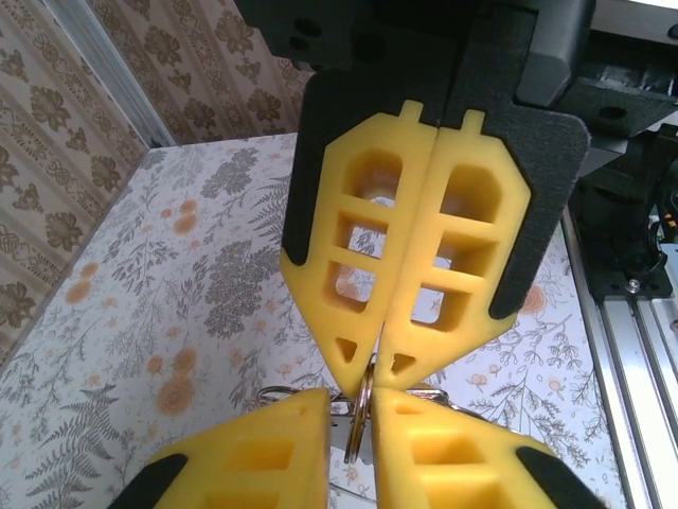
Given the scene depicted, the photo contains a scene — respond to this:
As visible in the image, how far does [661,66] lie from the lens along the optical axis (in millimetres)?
89

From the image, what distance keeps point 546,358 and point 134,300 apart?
1.700 feet

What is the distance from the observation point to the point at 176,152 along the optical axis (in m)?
0.791

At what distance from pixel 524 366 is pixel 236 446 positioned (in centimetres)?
38.8

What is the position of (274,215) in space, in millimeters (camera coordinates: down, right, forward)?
(-58, -100, 613)

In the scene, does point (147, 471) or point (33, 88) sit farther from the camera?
point (33, 88)

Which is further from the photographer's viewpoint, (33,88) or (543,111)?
(33,88)

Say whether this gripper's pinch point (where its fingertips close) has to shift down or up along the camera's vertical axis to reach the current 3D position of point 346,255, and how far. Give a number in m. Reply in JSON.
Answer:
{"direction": "up", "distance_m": 0.034}

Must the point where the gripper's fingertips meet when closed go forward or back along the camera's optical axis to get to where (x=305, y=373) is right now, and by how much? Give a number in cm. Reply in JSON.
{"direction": "forward", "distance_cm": 35.1}

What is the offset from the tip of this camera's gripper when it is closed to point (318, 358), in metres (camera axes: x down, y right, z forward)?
(0.079, -0.028, 0.359)

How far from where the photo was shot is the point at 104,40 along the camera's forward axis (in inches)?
28.17

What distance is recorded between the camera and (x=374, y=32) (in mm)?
79

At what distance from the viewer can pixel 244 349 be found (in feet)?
1.576

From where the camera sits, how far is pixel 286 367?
1.491ft

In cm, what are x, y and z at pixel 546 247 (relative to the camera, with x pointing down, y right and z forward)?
(-0.1, 4.0, 8.1)

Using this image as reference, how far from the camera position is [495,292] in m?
0.085

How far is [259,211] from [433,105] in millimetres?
569

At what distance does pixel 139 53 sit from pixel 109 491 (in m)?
0.695

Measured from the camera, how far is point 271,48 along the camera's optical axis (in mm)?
102

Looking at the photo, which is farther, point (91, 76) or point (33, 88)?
point (91, 76)

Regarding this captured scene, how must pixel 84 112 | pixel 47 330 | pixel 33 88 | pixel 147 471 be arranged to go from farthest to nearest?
pixel 84 112 → pixel 33 88 → pixel 47 330 → pixel 147 471

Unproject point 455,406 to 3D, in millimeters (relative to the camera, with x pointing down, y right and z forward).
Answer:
(141, 104, 382)

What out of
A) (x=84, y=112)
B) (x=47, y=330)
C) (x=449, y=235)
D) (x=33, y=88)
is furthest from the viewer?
(x=84, y=112)

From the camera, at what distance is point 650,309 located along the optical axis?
0.405 metres

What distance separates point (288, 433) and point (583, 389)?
39.1cm

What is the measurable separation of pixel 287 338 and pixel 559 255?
12.80 inches

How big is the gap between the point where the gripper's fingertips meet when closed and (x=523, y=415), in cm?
34.0
